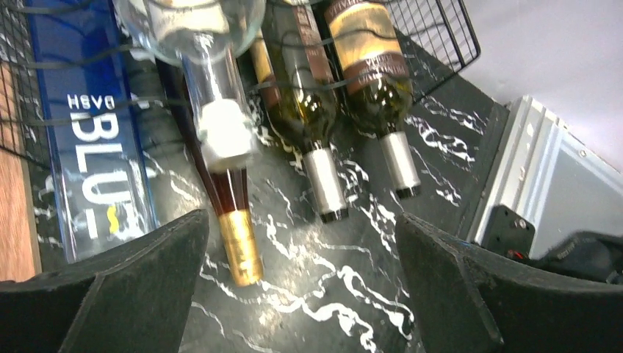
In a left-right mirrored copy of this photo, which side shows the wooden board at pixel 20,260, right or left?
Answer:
Right.
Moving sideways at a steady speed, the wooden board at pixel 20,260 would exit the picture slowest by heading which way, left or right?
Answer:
Right.
